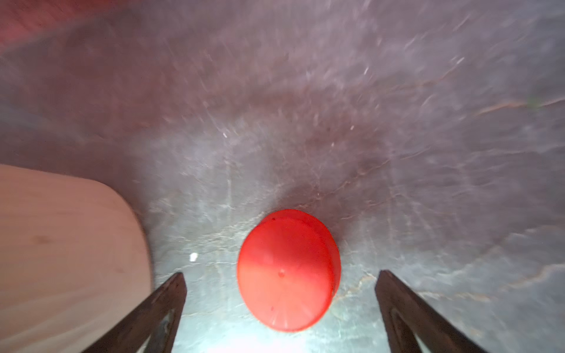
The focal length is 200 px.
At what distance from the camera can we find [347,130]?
0.156 metres

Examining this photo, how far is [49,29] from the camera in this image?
0.283 m

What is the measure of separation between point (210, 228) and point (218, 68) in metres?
0.144

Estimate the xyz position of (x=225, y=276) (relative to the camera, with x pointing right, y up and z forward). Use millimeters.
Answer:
(-45, -81, 165)

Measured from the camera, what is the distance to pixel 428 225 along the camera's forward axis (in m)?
0.133

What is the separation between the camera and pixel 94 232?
0.497 ft

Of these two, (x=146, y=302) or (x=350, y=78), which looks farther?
(x=350, y=78)

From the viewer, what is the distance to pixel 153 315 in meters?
0.072

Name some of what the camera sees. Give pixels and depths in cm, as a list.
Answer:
- red cap (287, 271): 12.3 cm

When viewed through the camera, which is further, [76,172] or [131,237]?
[76,172]

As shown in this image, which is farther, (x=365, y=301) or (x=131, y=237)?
(x=131, y=237)

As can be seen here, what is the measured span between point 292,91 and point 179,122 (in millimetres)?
116

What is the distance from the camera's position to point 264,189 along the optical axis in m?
0.167

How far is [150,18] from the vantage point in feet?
0.763

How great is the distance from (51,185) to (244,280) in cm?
16.7

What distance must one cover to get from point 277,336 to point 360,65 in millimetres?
207

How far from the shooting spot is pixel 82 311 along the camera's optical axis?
12.5cm

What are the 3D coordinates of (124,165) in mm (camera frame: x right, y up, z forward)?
(-163, 7, 210)
